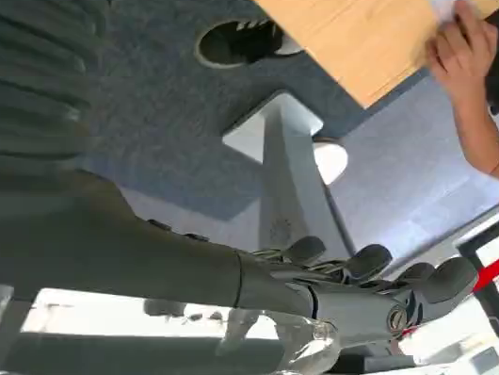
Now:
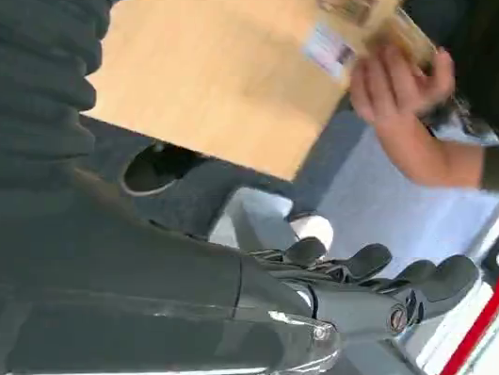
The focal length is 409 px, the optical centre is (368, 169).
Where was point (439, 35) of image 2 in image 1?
out of view
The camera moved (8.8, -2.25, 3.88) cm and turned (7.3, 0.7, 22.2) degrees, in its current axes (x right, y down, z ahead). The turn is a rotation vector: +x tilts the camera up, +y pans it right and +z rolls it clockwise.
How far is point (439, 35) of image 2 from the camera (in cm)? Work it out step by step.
Same point in image 1: out of view, so can't triangulate
Depth by eye ≈ 92.0 cm
